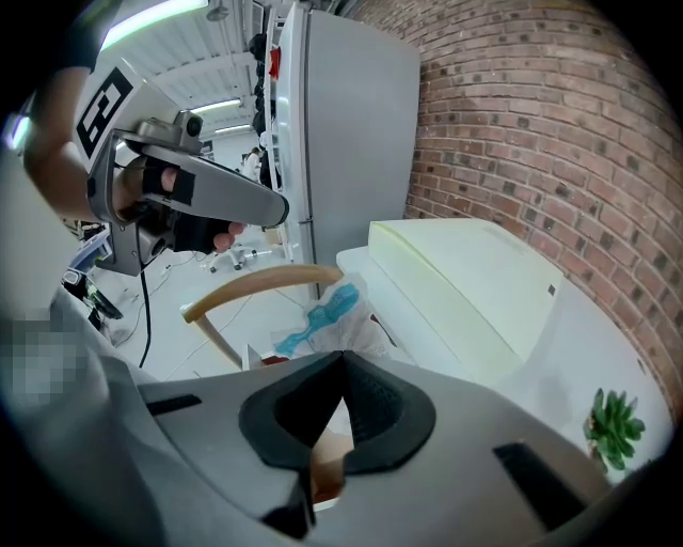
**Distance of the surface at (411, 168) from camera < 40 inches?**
yes

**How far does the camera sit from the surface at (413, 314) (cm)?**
The surface at (413, 314) sits about 17.9 centimeters away.

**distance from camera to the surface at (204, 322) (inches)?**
Approximately 10.3 inches.

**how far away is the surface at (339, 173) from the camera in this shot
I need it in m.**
Around 0.559 meters.

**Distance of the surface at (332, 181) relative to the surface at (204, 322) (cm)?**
Roughly 59.4 centimeters.

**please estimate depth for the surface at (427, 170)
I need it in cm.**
The camera is 65.6 centimeters from the surface at (427, 170).

